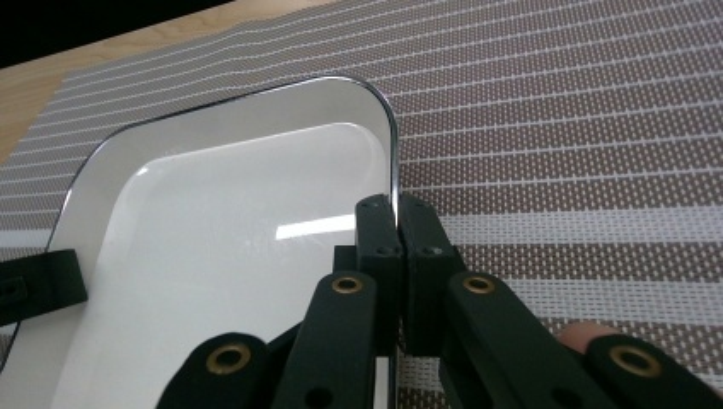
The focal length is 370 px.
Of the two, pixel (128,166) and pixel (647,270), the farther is pixel (128,166).
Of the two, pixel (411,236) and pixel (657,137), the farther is pixel (657,137).
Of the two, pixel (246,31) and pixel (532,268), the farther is pixel (246,31).
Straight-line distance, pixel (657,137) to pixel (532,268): 61 mm.
